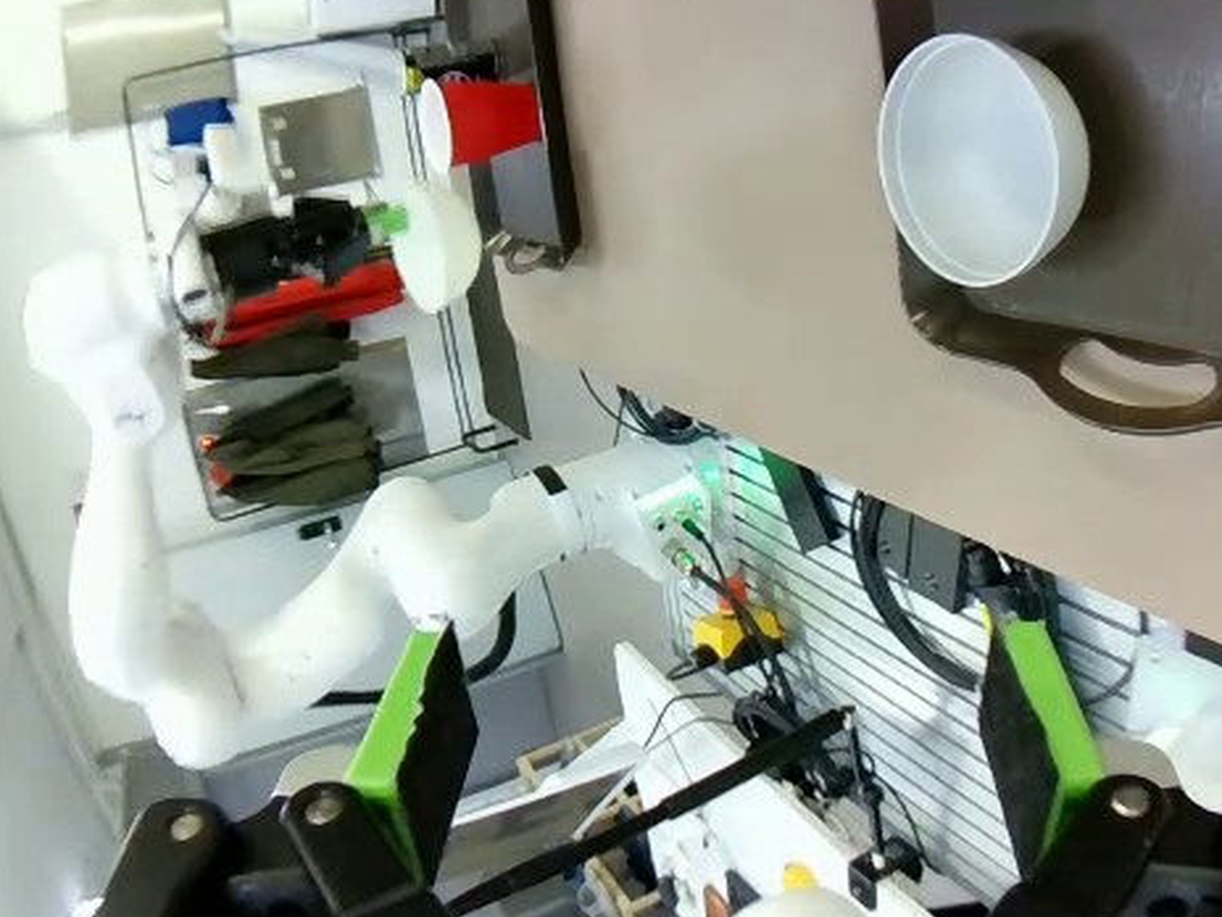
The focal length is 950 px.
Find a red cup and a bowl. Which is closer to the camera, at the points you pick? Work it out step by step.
Red cup: at (475, 122), depth ≈ 90.6 cm
Bowl: at (978, 135), depth ≈ 45.1 cm
Comparison: 45.1 < 90.6
Answer: bowl
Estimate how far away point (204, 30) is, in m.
3.557
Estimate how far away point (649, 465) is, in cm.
114.6
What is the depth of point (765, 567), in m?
1.097
